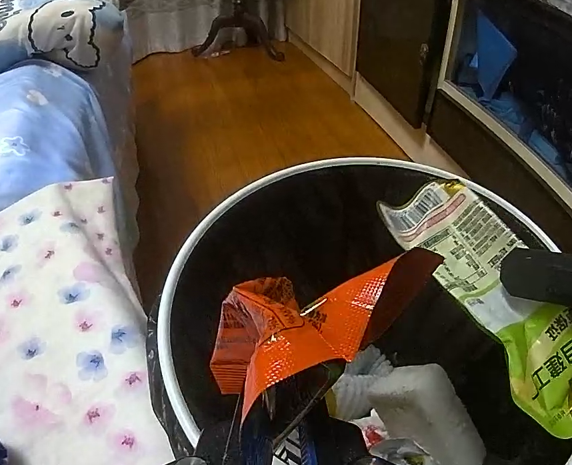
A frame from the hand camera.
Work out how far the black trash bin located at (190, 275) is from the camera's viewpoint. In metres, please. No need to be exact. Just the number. 0.18
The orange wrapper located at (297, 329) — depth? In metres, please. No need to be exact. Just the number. 0.08
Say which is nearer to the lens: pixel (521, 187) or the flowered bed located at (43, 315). flowered bed located at (43, 315)
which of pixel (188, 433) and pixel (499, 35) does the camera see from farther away pixel (499, 35)
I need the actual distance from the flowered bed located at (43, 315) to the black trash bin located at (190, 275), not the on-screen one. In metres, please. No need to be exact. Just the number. 0.09
